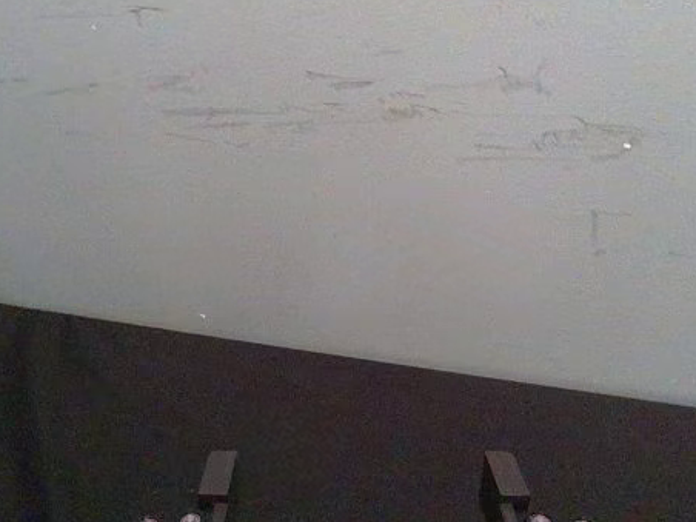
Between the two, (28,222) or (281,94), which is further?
(28,222)

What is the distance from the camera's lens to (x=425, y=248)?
0.376m

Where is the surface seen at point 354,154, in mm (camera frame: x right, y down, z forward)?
(4, -63, 364)

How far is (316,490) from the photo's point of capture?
0.992 feet

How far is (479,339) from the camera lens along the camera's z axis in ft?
1.289

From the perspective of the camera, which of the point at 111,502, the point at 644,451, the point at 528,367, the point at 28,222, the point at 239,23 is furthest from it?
the point at 28,222

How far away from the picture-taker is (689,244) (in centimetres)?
33.5

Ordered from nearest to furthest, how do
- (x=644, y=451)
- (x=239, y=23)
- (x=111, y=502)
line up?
(x=111, y=502) < (x=644, y=451) < (x=239, y=23)

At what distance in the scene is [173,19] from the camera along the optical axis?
35.7 cm

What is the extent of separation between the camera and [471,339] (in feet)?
1.293

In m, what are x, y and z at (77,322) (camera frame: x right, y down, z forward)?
(-0.202, 0.046, 0.446)

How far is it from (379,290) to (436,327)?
4.4cm

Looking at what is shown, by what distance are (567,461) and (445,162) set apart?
0.578 ft

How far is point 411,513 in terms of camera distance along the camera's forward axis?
0.290 m

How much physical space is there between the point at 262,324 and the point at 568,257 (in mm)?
210

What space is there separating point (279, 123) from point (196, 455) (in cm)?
19.7

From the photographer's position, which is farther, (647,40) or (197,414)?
(197,414)

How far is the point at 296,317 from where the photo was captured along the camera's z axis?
42.3 centimetres

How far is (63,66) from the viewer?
15.29 inches

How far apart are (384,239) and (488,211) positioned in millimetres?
66

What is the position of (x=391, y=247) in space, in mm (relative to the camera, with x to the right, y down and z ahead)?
(27, -8, 382)

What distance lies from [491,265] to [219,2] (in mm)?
221

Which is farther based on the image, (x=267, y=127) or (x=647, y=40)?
(x=267, y=127)
